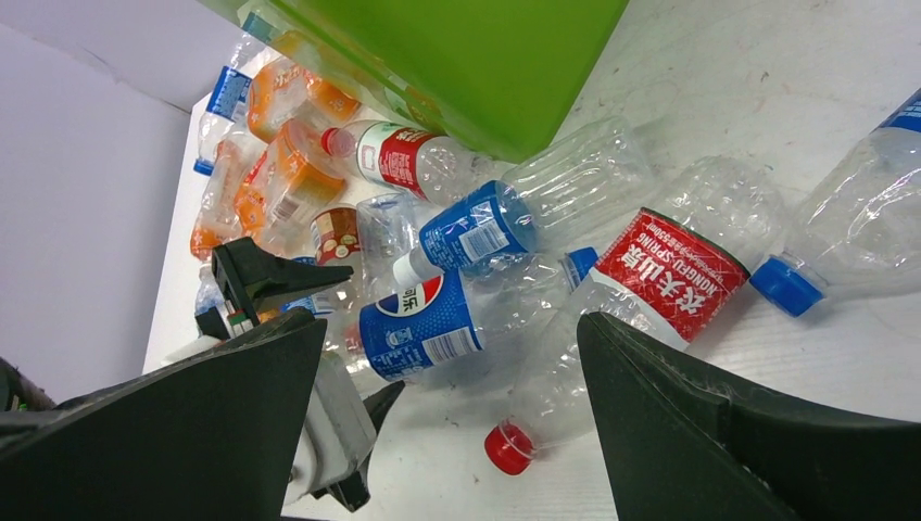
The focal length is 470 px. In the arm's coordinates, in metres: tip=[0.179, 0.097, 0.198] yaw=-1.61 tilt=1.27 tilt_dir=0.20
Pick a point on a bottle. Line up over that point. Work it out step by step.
Bottle: at (669, 271)
Where the gripper would land: (637, 367)
Offset right in the image ≈ 0.038 m
Offset up in the image ≈ 0.044 m
Image right, in the arm's axes = (cos(yaw), sin(yaw)) = (cos(-1.61), sin(-1.61)) = (-0.039, -0.999)
Image up, in the arm's axes = (-sin(yaw), cos(yaw)) = (0.999, -0.039)
Move = offset right × image right + offset up × image up = 0.038 × (-0.039, -0.999) + 0.044 × (0.999, -0.039) = (0.042, -0.040) m
Target = tip + move = (0.179, 0.097) + (0.042, -0.040) = (0.221, 0.057) m
Length of the move = √(0.042² + (-0.040)²) = 0.058 m
Already lined up (within 0.02 m)? 0.058 ≥ 0.02, so no
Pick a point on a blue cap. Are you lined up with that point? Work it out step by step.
Blue cap: at (778, 282)
Where the gripper would land: (637, 367)
Offset right in the image ≈ 0.086 m
Offset up in the image ≈ 0.035 m
Image right, in the arm's axes = (cos(yaw), sin(yaw)) = (cos(-1.61), sin(-1.61)) = (-0.039, -0.999)
Image up, in the arm's axes = (-sin(yaw), cos(yaw)) = (0.999, -0.039)
Move = offset right × image right + offset up × image up = 0.086 × (-0.039, -0.999) + 0.035 × (0.999, -0.039) = (0.032, -0.087) m
Target = tip + move = (0.179, 0.097) + (0.032, -0.087) = (0.211, 0.010) m
Length of the move = √(0.032² + (-0.087)²) = 0.093 m
Lined up (within 0.02 m)? 0.093 ≥ 0.02, so no
